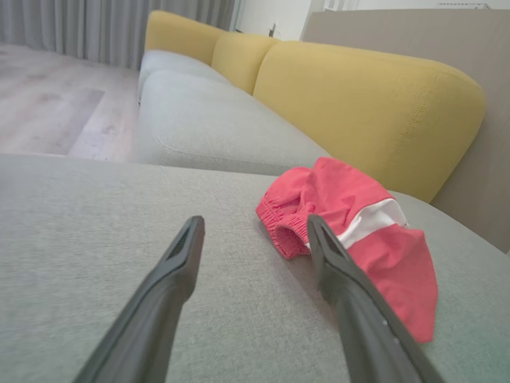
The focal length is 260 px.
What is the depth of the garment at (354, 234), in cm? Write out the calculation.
Real span ≈ 19.6 cm
Opposite edges: (272, 183), (437, 286)
Span in the image = √((437 − 272)² + (286 − 183)²) = 195 px
Distance from the camera = focal length × real span ÷ span in the image = 260 × 19.6 ÷ 195 = 26.1 cm
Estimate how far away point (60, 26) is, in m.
2.64
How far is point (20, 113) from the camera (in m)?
1.24
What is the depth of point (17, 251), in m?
0.18
